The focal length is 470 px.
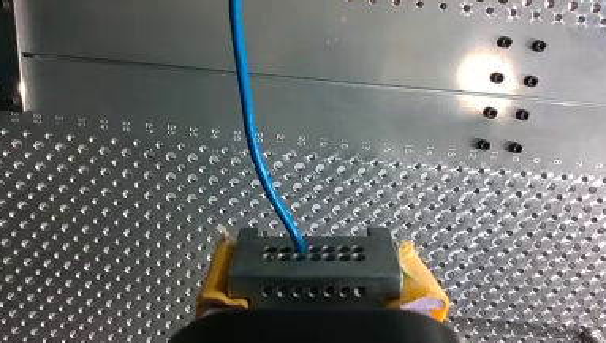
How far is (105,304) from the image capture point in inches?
19.10

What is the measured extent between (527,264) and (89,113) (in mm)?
444

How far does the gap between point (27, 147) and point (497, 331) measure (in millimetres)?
499

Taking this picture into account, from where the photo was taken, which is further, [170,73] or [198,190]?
[198,190]

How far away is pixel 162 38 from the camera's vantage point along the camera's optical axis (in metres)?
0.42

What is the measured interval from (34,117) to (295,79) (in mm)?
237

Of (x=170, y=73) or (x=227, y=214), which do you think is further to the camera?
(x=227, y=214)

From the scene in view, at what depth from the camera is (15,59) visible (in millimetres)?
417

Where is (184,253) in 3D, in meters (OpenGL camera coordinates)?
(-0.118, -0.082, -0.471)

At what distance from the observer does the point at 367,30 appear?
41.5cm

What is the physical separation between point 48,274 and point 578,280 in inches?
21.01

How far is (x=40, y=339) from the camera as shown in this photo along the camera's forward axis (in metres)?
0.50

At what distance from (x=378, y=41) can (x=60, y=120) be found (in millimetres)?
292

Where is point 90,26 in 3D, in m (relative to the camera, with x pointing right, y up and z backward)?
(-0.180, 0.124, -0.414)

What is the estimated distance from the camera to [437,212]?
0.46m

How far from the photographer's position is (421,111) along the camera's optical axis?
434 millimetres

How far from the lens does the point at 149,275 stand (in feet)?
1.56

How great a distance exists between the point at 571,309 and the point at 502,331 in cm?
7.4

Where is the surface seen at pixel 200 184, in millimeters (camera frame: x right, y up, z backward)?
(-97, -12, -451)

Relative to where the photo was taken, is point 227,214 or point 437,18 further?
point 227,214

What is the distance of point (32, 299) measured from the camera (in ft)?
1.59
